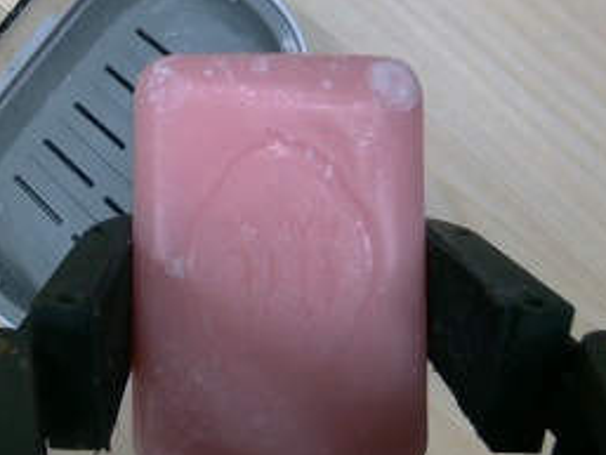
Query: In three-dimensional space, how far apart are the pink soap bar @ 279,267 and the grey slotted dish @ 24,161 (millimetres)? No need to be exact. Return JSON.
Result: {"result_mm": 126}
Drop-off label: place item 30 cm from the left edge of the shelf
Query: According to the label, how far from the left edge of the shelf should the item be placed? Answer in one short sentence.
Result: The item should be placed 30 cm from the left edge of the shelf.
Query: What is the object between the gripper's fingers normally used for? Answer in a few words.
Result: Washing hands or body
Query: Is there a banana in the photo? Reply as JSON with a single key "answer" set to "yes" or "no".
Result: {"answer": "no"}
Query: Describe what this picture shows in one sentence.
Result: A pink bar of soap is held between two black gripper fingers, with a grey slotted dish and a pale wooden surface behind it.
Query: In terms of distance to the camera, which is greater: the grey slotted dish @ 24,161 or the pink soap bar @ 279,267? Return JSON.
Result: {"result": "grey slotted dish"}
